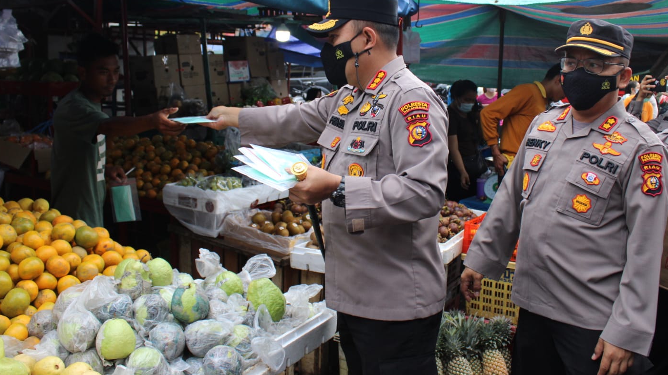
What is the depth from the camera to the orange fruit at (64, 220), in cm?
292.6
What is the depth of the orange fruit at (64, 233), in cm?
275.0
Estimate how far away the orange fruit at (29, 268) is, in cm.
244.7
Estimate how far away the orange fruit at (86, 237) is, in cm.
280.7
